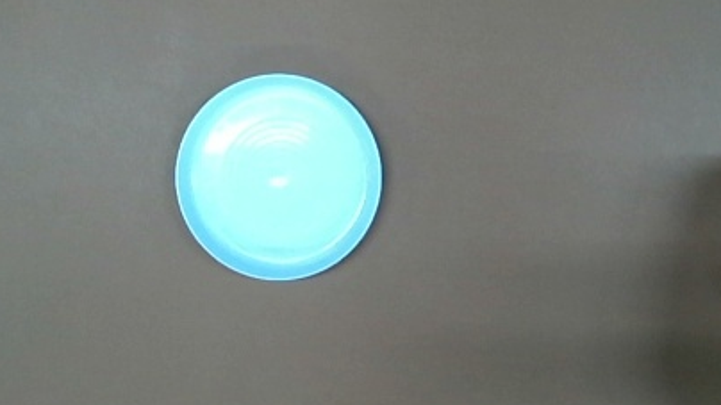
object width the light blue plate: 0.185 metres
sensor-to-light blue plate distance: 0.632 metres
